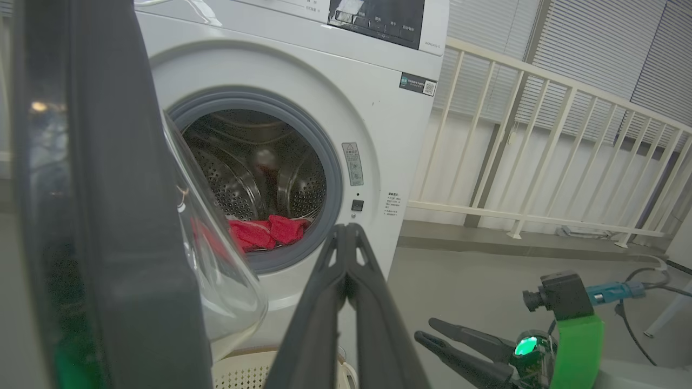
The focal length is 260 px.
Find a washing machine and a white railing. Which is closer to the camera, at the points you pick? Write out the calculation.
Washing machine: at (296, 79), depth ≈ 40.4 cm
White railing: at (623, 200), depth ≈ 168.3 cm
Comparison: 40.4 < 168.3
Answer: washing machine
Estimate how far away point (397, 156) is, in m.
0.469
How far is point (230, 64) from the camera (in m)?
0.379
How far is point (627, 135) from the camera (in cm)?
149.7
